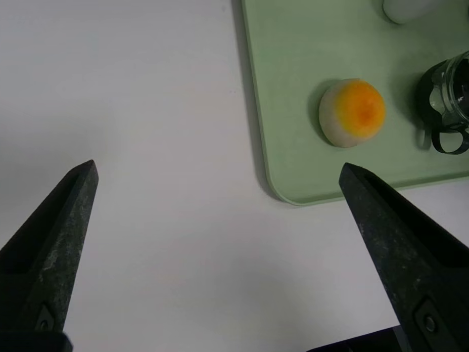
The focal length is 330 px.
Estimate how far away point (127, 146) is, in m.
0.29
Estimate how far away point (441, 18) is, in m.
0.37
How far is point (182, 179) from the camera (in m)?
0.30
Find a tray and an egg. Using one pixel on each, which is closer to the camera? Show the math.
Tray: at (322, 41), depth: about 33.2 cm
Egg: at (350, 107), depth: about 29.9 cm
Comparison: 29.9 < 33.2
Answer: egg
